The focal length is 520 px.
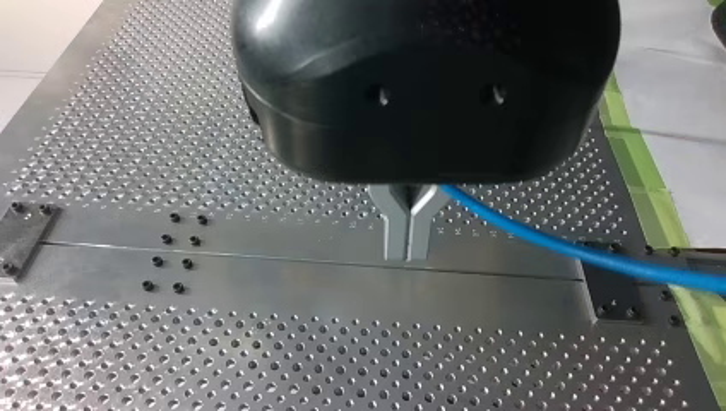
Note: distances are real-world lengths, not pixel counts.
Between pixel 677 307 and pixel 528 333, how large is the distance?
6.42 inches

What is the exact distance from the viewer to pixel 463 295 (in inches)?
20.95

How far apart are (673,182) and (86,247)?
693mm

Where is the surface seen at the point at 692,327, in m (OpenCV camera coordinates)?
(0.321, 0.105, 0.518)

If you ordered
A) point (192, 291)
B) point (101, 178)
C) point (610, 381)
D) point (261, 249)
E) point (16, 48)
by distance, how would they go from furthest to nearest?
point (16, 48), point (101, 178), point (261, 249), point (192, 291), point (610, 381)

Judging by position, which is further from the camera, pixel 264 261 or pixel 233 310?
pixel 264 261

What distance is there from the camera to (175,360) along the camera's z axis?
471mm

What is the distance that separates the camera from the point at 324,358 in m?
0.48

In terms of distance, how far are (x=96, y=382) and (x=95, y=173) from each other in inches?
10.65

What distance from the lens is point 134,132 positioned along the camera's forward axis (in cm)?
66.9

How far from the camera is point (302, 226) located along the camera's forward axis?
581 millimetres

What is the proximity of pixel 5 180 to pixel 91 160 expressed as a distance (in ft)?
0.31

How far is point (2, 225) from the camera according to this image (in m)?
0.56

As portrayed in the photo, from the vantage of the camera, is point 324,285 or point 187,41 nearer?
point 324,285

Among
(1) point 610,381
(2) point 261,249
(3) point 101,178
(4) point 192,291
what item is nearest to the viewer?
(1) point 610,381

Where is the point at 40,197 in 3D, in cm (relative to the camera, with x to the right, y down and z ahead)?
(-37.1, -2.7, 59.0)

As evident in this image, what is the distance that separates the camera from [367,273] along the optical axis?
0.54 metres

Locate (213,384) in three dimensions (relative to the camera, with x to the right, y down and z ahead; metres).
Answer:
(-0.137, 0.143, 0.459)

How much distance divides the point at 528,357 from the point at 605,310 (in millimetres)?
99

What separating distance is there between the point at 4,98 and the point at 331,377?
1.994ft

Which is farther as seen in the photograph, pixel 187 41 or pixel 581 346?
pixel 187 41

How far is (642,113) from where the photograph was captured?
75.1cm

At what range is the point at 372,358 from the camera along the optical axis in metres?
0.48
